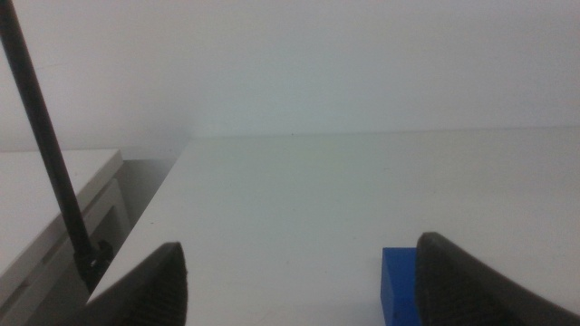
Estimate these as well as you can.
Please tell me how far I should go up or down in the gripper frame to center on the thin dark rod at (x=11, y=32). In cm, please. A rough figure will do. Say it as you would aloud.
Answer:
Four centimetres up.
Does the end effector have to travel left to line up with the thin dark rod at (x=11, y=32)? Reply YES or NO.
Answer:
YES.
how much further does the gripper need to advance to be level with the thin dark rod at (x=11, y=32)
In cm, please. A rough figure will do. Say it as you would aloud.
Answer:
Twenty-nine centimetres.
